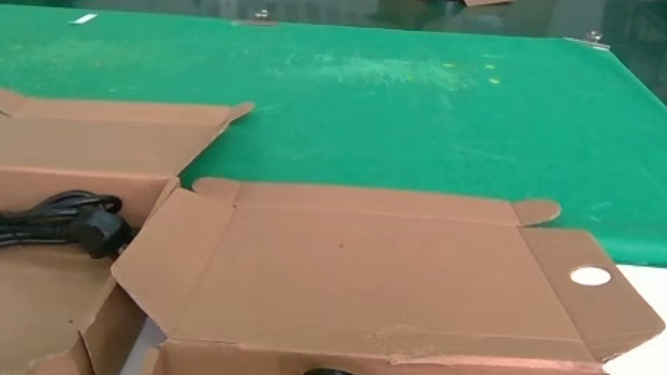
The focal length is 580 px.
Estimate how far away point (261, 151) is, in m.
0.570
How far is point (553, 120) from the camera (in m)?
0.642
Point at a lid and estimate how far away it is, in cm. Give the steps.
Location: (326, 268)
Endpoints: (121, 256), (630, 288)
Apparent size = sqrt((630 - 121)^2 + (288 - 256)^2) = 510 px
Physical size: about 31.5 cm
Depth = focal length * physical size / apparent size = 580 * 31.5 / 510 = 35.8 cm
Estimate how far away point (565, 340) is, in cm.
32.0
